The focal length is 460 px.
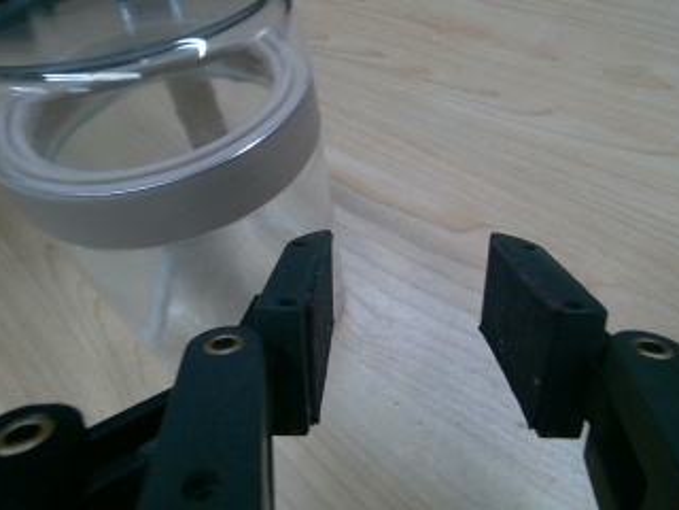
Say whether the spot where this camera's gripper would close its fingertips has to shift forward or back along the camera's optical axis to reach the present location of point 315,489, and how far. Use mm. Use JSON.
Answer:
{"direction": "forward", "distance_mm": 27}

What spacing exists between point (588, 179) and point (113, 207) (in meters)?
0.202

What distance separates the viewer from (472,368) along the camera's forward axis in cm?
15.8

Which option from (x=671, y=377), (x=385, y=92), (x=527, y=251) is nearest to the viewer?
(x=671, y=377)

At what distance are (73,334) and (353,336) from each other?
10.9 centimetres

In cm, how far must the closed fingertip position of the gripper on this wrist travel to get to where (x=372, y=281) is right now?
7.5

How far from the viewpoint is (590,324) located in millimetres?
69

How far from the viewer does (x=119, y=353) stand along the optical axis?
0.178 metres

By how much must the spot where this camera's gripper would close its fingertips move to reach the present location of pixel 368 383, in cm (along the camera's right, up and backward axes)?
(-0.7, -3.8, -4.7)

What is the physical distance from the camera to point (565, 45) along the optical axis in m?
0.292

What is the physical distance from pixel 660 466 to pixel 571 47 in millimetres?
309

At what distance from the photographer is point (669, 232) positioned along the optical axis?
7.32 inches

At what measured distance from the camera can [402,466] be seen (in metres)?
0.140

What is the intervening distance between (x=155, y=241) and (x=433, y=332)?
0.340 ft

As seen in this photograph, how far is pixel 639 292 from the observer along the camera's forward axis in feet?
0.555

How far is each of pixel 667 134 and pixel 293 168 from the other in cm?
21.7

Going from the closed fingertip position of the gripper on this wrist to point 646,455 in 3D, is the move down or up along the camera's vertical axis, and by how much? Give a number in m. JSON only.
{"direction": "down", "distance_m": 0.018}

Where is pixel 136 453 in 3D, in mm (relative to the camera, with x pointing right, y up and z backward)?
(-28, -28, -66)

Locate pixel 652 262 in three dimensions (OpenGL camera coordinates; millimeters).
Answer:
(127, -3, -178)

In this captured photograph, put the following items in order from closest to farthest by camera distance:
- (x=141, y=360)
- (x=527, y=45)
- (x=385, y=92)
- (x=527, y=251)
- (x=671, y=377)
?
(x=671, y=377), (x=527, y=251), (x=141, y=360), (x=385, y=92), (x=527, y=45)

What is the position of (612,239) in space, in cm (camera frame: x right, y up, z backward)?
(11.6, 0.7, -18.7)

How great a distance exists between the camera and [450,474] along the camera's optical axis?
13.7cm

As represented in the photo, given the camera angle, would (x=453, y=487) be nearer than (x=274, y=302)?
No

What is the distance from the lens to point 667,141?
22.3 cm

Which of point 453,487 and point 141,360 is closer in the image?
point 453,487

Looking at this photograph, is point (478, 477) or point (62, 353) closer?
point (478, 477)
